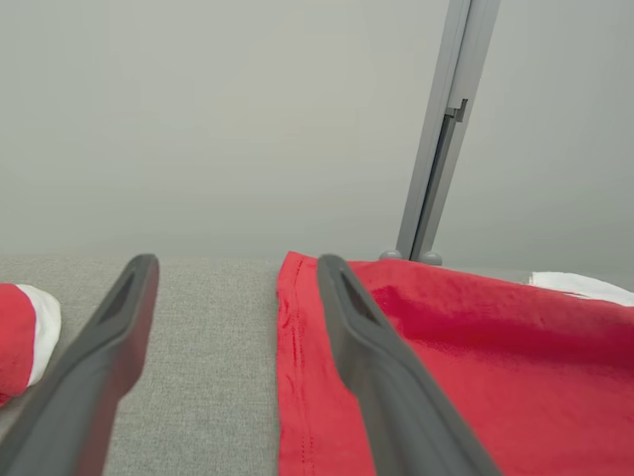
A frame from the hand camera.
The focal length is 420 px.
Question: Which is more close to camera, the spot at (11, 263) or the spot at (525, 230)?
Answer: The spot at (11, 263)

Question: Need depth of the spot at (357, 438) from the camera.
Answer: About 23.3 cm

Question: Judging from the image, how far is the spot at (143, 415) from the spot at (438, 196)?
Answer: About 61.7 cm

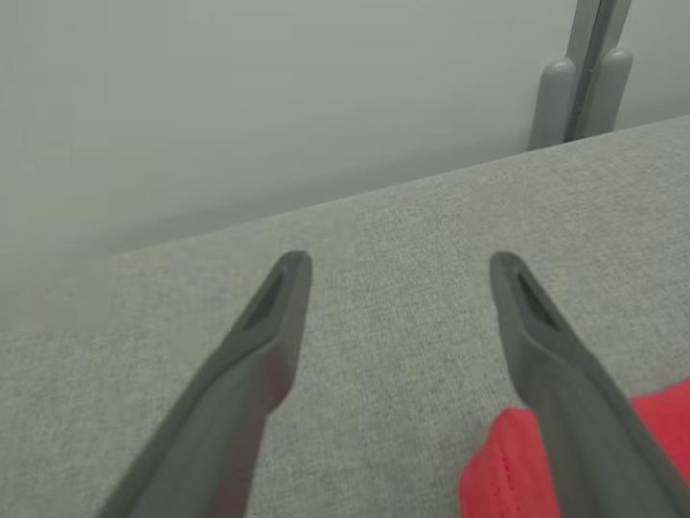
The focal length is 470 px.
Question: Which is more close to camera, the spot at (247, 382) or the spot at (429, 376)?
Answer: The spot at (247, 382)

Question: Need depth of the spot at (112, 76) from the camera.
Answer: About 43.8 cm

Question: Judging from the image, how far is the spot at (297, 46) from the spot at (352, 150)?
Answer: About 13.2 cm

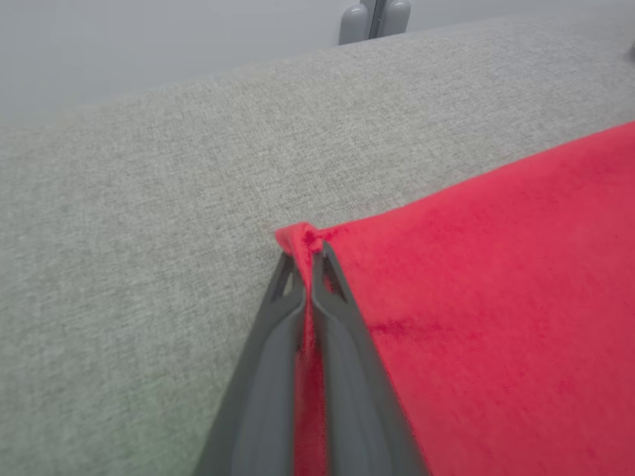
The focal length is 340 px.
Question: Which is more close to camera, the spot at (34, 276) or the spot at (359, 118)?
Answer: The spot at (34, 276)

Question: Need depth of the spot at (93, 125) from the camera.
Answer: About 15.3 cm

Question: Judging from the image, how far is the spot at (34, 276) from the spot at (597, 56)?
Answer: About 31.0 cm

